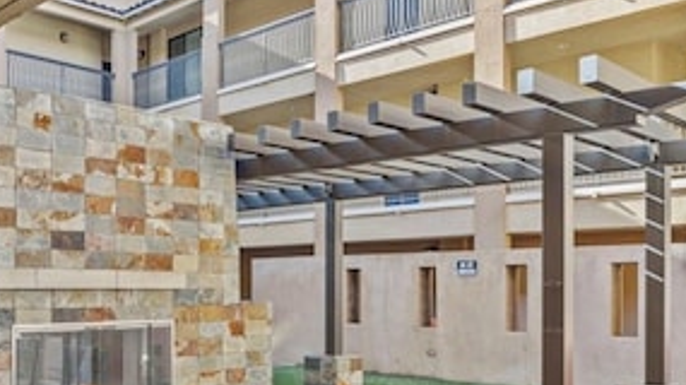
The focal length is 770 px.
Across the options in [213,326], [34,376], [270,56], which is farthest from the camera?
[270,56]

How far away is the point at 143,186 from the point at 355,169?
2729mm

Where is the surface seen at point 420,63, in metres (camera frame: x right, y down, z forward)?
(1.22, -2.16, 14.04)

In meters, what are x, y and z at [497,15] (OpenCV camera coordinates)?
(2.30, -2.72, 13.20)

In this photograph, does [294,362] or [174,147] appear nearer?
[174,147]

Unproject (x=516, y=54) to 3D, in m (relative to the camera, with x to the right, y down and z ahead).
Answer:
(2.67, -2.17, 13.53)

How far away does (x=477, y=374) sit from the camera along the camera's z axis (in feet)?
41.0

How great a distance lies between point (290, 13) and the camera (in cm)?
1755

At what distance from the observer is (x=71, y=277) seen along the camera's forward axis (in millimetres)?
5874

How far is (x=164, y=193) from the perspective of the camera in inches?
271

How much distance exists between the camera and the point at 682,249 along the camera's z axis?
10729 millimetres

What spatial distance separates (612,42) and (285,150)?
23.3 feet

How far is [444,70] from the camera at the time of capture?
14.3 metres

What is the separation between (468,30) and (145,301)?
874 cm

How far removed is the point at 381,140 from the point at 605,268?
17.5ft

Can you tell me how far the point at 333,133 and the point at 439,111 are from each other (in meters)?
1.17

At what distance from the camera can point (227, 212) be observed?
749cm

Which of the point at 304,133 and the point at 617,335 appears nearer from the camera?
the point at 304,133

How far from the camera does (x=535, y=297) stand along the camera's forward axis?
479 inches

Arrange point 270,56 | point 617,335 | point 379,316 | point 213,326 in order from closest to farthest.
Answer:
point 213,326 → point 617,335 → point 379,316 → point 270,56

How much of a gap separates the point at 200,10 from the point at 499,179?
10.6m

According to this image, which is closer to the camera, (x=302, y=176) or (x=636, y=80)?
(x=636, y=80)

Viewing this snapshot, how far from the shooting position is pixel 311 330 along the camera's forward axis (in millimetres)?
14597
